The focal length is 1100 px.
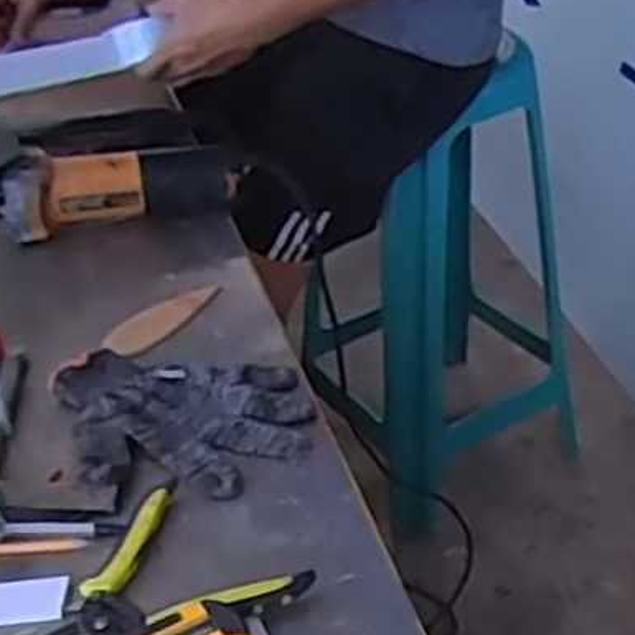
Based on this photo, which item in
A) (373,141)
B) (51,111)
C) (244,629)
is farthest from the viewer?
(373,141)

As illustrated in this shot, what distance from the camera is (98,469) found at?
2.424ft

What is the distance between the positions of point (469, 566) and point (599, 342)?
58.1cm

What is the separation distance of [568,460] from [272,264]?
69.9cm

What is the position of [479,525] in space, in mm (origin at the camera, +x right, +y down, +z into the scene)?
(251, 323, 1689)

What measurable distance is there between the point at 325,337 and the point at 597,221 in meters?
0.526

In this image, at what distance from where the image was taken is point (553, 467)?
5.880 feet

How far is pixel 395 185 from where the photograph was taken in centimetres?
144.6

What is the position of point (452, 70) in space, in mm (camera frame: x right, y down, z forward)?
(166, -301, 1381)

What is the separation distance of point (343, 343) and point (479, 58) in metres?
0.707

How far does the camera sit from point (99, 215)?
1.022 metres

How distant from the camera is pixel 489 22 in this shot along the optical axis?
55.40 inches

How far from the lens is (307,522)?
27.46 inches

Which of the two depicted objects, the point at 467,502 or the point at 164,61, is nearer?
the point at 164,61

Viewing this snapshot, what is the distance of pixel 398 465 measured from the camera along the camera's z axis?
165.3cm

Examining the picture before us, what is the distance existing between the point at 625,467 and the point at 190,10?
1.065 m

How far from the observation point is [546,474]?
70.22 inches

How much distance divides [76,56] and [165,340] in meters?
0.461

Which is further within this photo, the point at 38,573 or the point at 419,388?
the point at 419,388

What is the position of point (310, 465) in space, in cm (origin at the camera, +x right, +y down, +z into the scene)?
(-0.5, 10.0, 74.2)

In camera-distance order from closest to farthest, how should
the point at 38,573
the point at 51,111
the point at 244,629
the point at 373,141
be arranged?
1. the point at 244,629
2. the point at 38,573
3. the point at 51,111
4. the point at 373,141

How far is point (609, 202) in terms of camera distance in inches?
77.74

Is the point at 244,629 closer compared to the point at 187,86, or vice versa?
the point at 244,629
